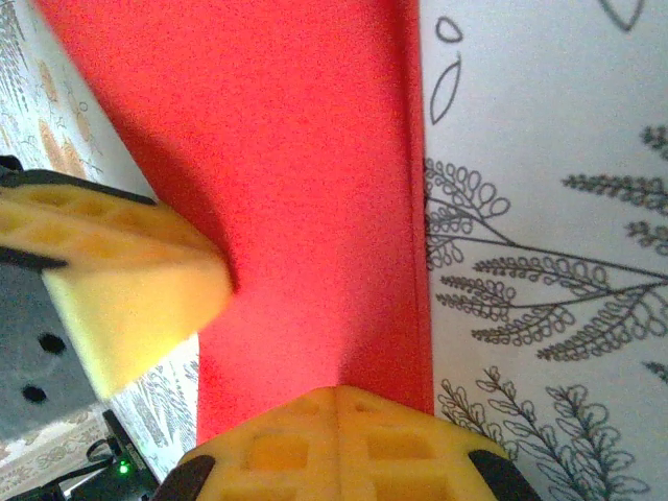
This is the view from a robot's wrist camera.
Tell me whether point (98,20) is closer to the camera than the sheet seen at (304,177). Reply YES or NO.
NO
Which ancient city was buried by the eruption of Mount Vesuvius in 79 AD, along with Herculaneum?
Pompeii was buried by that eruption.
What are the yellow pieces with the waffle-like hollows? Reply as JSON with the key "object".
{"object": "gripper fingers"}
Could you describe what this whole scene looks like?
A flat, bright red item lies across a pale surface printed with dark line drawings of leafy plants. Yellow gripper fingers with a grid of hollows reach in from the left and bottom edges. A small green light glows near the lower left corner.
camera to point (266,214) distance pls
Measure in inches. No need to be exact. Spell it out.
three inches
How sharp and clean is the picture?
Grainy and a little soft
